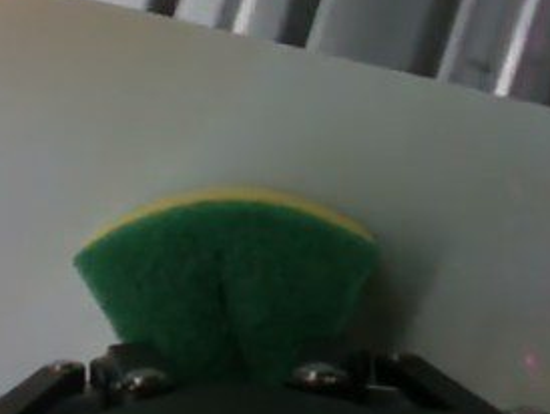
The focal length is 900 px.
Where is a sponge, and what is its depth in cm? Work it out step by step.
Location: (225, 272)
Endpoints: (89, 288), (364, 282)
Size in the image = sqrt((364 - 89)^2 + (288 - 282)^2) = 275 px
Physical size ≈ 5.6 cm
Distance = focal length * physical size / size in the image = 900 * 5.6 / 275 = 18.3 cm
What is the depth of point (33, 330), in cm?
26.7
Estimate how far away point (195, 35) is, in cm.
26.5
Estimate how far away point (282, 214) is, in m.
0.187
